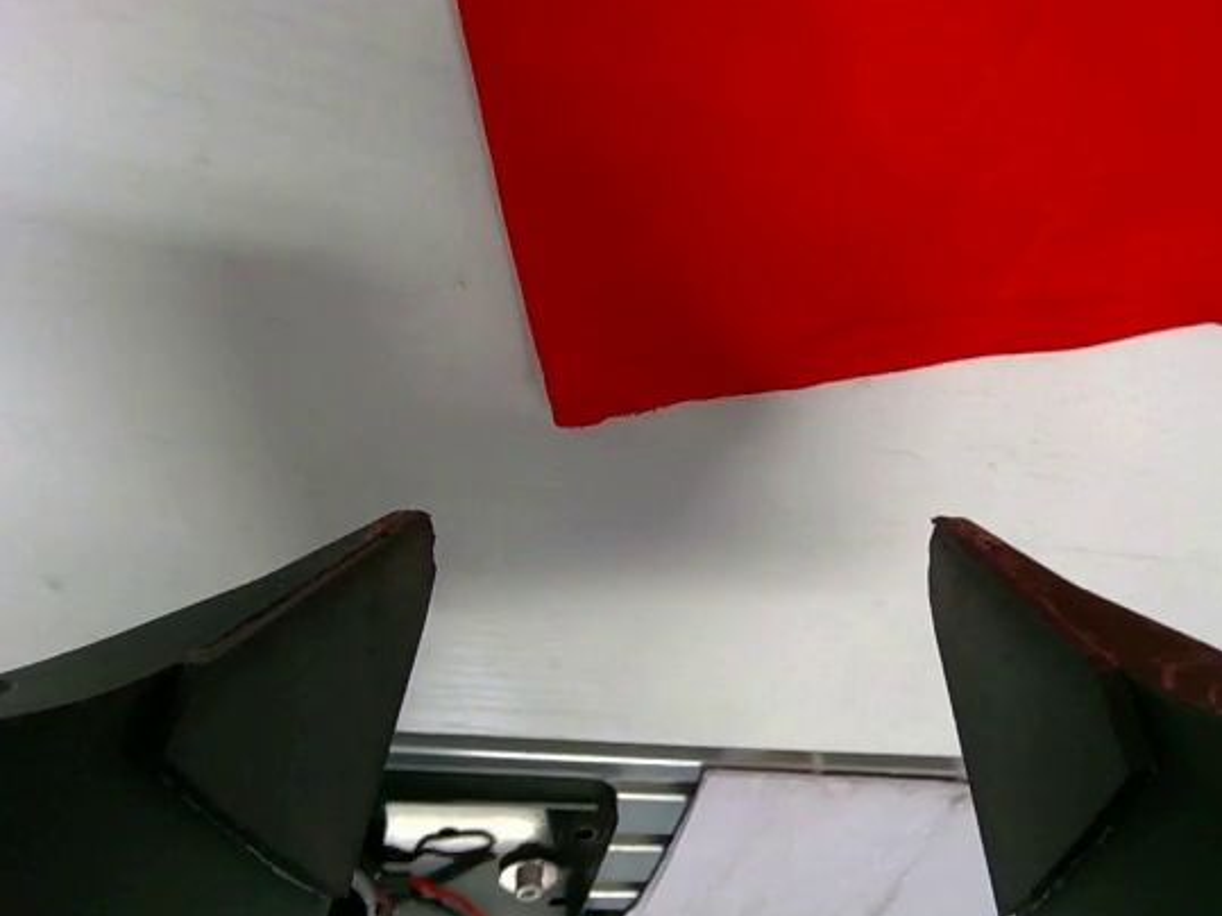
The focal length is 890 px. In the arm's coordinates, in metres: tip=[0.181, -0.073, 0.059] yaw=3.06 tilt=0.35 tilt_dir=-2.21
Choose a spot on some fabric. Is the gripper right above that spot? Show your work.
Fabric: at (819, 130)
Spot straight below the gripper: (640, 382)
Error right in the picture ~ 0.035 m
Error up in the picture ~ 0.052 m
Picture right, in the arm's axes = (cos(yaw), sin(yaw)) = (cos(3.06), sin(3.06)) = (-0.997, 0.082)
Picture up, in the arm's axes = (-sin(yaw), cos(yaw)) = (-0.082, -0.997)
Move = error right * picture right + error up * picture up = 0.035 * (-0.997, 0.082) + 0.052 * (-0.082, -0.997) = (-0.039, -0.049) m
Goal = tip + move = (0.181, -0.073) + (-0.039, -0.049) = (0.142, -0.122) m
Length of the move = sqrt((-0.039)**2 + (-0.049)**2) = 0.063 m
Lined up (within 0.02 m)? 0.063 >= 0.02, so no
